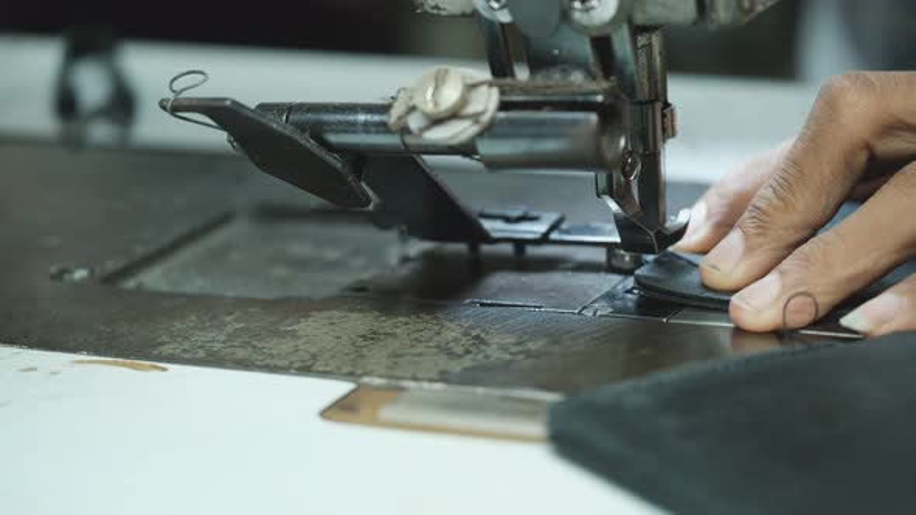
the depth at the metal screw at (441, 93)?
15.3 inches
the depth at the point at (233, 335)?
16.4 inches
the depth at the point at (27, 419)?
15.2 inches
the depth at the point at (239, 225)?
21.7 inches
